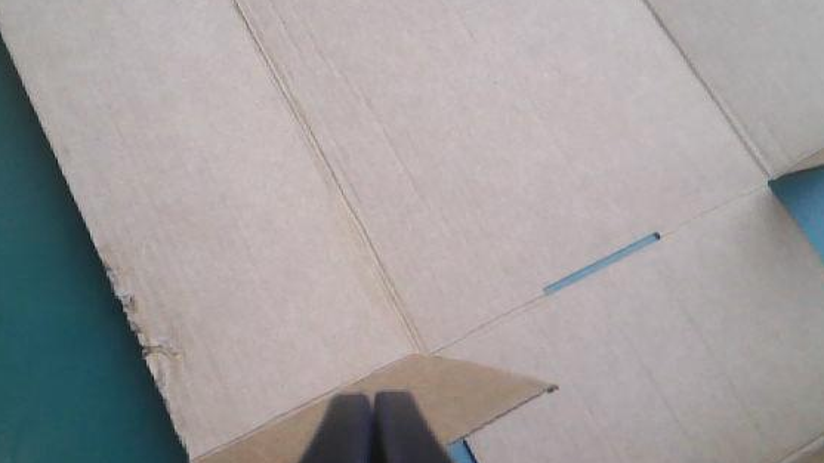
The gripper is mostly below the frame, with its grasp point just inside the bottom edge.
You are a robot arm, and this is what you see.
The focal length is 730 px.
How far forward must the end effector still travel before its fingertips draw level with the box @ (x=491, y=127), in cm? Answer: 21.7 centimetres
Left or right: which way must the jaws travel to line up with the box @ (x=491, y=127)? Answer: right
